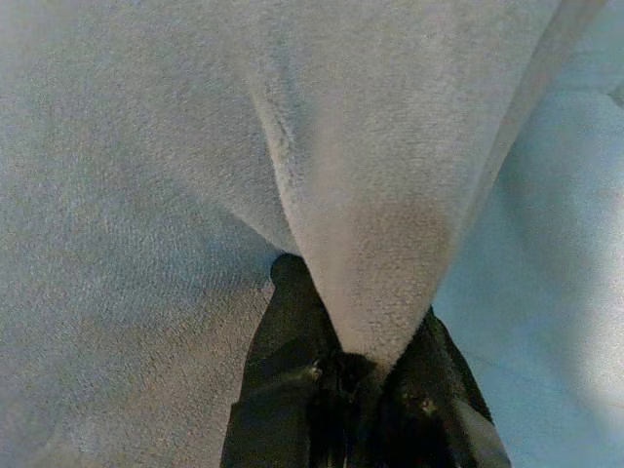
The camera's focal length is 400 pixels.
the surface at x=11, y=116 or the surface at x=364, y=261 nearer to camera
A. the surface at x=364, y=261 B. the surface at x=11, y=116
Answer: A
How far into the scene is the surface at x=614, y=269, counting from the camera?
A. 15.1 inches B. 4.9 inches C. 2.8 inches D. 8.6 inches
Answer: B
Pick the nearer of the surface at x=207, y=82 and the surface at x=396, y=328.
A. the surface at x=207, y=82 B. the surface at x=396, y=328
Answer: B
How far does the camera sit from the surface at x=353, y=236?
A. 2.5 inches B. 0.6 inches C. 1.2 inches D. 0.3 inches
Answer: A
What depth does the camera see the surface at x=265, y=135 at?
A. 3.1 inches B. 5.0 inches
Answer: A
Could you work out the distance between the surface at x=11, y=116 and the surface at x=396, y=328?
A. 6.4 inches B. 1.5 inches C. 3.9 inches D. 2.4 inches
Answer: C
